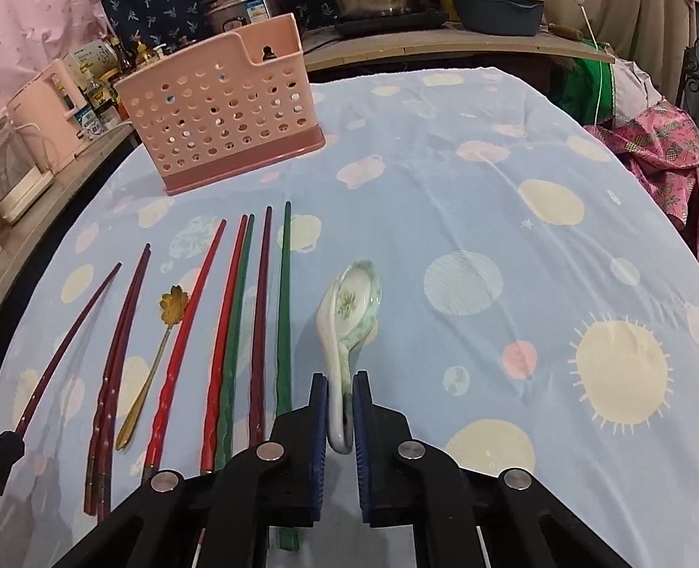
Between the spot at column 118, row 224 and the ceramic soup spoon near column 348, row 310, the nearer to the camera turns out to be the ceramic soup spoon near column 348, row 310.
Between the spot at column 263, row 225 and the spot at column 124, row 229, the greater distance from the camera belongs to the spot at column 124, row 229.
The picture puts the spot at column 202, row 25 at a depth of 90.1cm.
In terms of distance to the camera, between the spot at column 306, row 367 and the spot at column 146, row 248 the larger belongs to the spot at column 146, row 248.
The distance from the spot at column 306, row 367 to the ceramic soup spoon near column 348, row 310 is 4.4cm.
